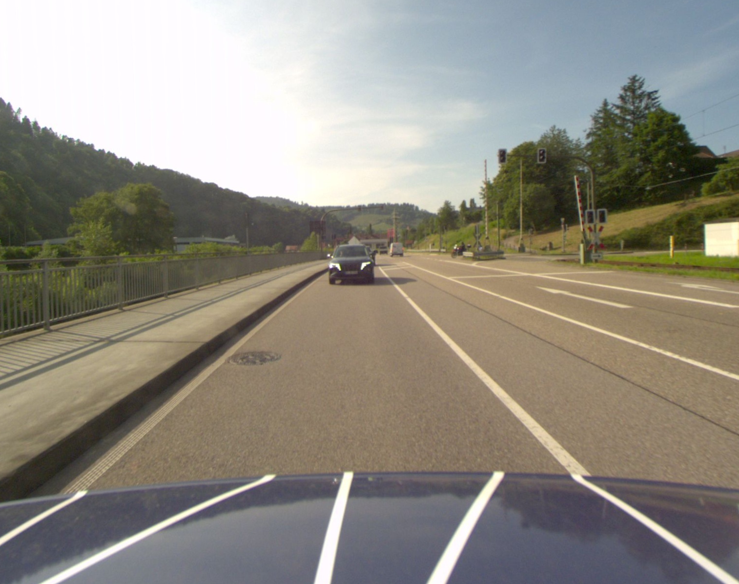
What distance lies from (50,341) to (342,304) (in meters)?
7.02

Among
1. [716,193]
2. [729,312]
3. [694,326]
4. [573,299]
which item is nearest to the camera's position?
[694,326]

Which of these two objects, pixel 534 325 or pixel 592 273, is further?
pixel 592 273

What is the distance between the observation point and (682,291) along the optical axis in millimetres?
13484

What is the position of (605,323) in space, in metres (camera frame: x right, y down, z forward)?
(4.57, 0.59, 9.09)

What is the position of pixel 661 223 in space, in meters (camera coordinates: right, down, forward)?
(34.85, -8.43, 54.94)

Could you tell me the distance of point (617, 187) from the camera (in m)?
69.7

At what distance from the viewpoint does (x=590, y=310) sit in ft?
34.9

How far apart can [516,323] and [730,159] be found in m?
65.6

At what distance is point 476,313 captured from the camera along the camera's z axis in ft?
35.8

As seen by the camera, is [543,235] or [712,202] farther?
[543,235]

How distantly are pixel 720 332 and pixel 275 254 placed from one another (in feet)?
75.0

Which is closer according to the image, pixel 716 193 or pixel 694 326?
pixel 694 326

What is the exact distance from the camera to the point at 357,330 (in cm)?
912

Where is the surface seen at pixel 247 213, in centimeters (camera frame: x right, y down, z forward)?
(-630, -399, 2199)

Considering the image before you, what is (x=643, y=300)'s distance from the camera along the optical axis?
11976 mm

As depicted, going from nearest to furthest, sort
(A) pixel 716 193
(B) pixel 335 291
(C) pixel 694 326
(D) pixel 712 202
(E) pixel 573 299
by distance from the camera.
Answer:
1. (C) pixel 694 326
2. (E) pixel 573 299
3. (B) pixel 335 291
4. (D) pixel 712 202
5. (A) pixel 716 193

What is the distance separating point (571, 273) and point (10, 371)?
868 inches

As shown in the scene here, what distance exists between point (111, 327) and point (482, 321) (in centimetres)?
753

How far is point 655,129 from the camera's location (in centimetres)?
6535

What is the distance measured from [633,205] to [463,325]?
74099 millimetres

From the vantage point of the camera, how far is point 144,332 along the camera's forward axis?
7.84 metres

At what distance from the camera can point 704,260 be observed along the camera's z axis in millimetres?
27222
